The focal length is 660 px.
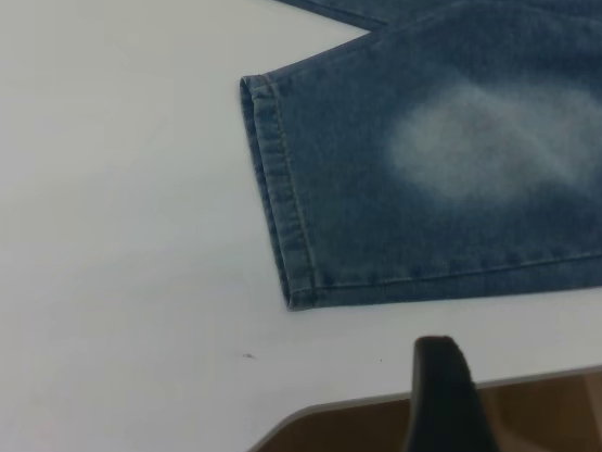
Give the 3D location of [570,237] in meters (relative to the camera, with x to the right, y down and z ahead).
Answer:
(0.177, 0.008, 0.435)

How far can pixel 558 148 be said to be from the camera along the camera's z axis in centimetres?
44.9

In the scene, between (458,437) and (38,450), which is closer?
(458,437)

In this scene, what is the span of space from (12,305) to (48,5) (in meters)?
0.22

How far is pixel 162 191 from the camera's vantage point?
46.2 cm

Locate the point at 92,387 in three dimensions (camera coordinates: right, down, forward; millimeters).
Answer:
(-132, 103, 429)

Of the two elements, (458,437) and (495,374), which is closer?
(458,437)

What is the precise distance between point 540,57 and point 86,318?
0.36 m

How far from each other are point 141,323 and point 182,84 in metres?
0.17

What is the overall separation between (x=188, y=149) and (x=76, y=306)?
5.10 inches

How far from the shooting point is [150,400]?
42.4 centimetres

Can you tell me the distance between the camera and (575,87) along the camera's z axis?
462mm

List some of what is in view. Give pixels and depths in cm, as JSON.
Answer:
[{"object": "table", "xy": [105, 236], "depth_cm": 45.6}, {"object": "pants", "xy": [475, 150], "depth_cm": 45.1}]

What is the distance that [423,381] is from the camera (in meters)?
0.11

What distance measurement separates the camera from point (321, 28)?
0.49 meters

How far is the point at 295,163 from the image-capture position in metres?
0.46

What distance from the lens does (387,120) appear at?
0.46m
